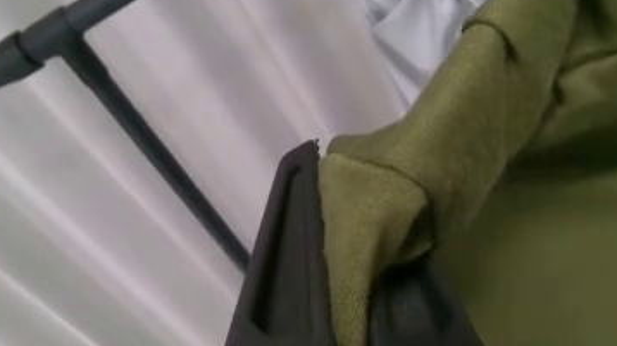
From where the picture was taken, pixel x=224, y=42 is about 1145 mm away.
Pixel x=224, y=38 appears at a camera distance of 1141 mm.
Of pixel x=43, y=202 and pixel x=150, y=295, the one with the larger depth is pixel x=150, y=295.
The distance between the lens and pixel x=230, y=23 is 1128 mm.
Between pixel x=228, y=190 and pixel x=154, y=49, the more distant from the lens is pixel x=228, y=190.
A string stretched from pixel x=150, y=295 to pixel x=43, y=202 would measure 381 mm.
